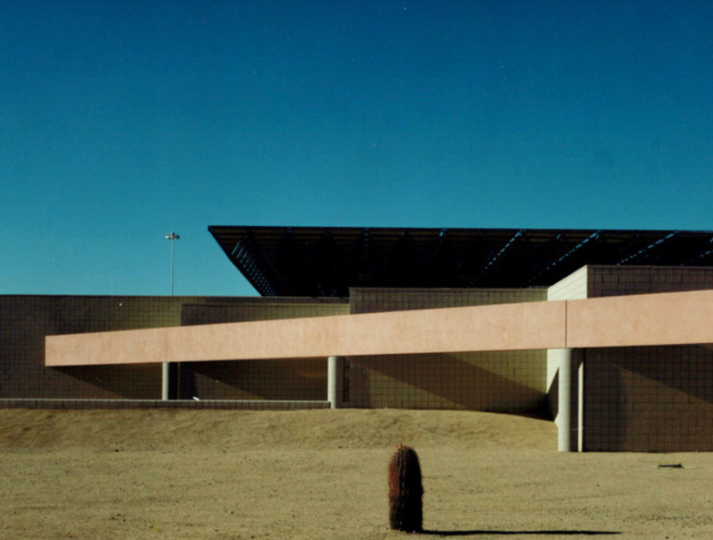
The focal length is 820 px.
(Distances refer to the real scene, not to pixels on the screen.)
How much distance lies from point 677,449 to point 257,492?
55.1ft

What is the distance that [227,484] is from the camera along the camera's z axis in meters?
18.7

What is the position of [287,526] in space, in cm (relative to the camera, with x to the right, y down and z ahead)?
(-112, 415, 1296)

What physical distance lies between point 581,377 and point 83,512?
19.0 m

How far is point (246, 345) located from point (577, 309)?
678 inches

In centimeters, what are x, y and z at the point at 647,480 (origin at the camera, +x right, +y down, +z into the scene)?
(688, 501, 1923)

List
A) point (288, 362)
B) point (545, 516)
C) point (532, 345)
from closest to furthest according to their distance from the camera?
point (545, 516) < point (532, 345) < point (288, 362)

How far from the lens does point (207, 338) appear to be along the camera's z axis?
40.5m

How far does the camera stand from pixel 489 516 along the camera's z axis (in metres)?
14.0

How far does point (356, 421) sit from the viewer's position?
1261 inches

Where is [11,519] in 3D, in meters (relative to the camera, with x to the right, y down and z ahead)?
(-5.90, 4.27, 13.66)

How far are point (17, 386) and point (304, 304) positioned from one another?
16.6 metres

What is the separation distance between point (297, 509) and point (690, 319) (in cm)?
1631

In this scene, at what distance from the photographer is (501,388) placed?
36709 mm

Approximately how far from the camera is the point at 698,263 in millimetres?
52265

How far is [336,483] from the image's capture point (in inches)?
744

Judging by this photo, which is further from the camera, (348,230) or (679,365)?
(348,230)

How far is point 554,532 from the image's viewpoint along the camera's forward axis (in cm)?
1243

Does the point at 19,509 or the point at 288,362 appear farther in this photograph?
the point at 288,362

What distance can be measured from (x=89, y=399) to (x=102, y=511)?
79.4ft

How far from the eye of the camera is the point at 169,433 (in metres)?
31.1

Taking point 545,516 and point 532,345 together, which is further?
point 532,345

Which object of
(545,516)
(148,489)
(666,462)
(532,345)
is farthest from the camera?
(532,345)
